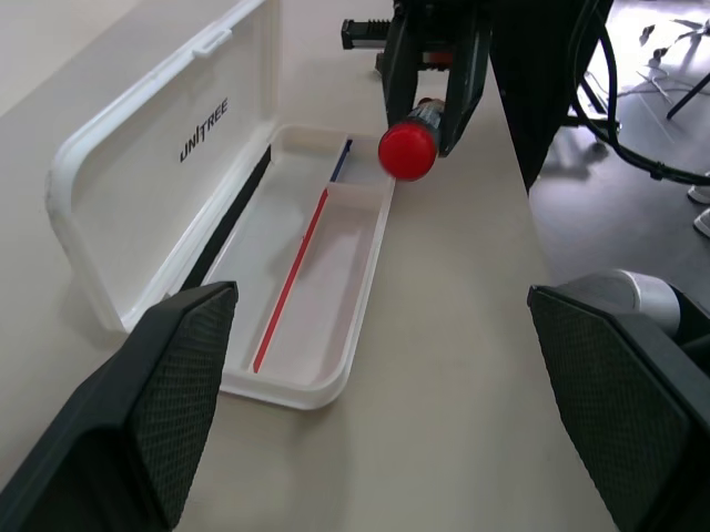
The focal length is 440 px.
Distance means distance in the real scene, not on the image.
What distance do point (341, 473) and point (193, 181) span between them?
153 millimetres

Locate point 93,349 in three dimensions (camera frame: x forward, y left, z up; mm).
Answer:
(207, 124, -39)

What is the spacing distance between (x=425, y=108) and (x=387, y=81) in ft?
0.08

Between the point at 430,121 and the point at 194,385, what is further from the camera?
the point at 430,121

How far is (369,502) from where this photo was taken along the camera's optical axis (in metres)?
0.16

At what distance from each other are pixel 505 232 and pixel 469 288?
5.6 cm

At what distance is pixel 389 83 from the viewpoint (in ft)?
0.65

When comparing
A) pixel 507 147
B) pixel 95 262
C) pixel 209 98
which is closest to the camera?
pixel 95 262

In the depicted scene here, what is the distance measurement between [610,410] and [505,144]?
0.30m

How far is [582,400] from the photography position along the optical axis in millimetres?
80

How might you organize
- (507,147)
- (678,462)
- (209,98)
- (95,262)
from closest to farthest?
(678,462) < (95,262) < (209,98) < (507,147)

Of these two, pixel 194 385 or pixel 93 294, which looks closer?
pixel 194 385

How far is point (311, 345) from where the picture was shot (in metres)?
0.21

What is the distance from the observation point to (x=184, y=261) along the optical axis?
211 mm

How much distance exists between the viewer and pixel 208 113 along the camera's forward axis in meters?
0.21

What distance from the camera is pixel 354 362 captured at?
20.5 centimetres

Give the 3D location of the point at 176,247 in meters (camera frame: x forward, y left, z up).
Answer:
(0.213, 0.086, 0.010)

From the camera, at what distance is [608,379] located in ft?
0.24

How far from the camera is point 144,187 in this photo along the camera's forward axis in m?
0.17

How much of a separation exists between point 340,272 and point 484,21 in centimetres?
14.4

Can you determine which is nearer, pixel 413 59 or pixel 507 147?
pixel 413 59

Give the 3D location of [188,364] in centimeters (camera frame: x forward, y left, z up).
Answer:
(7.3, 2.8, -1.6)

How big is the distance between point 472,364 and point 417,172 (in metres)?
0.10
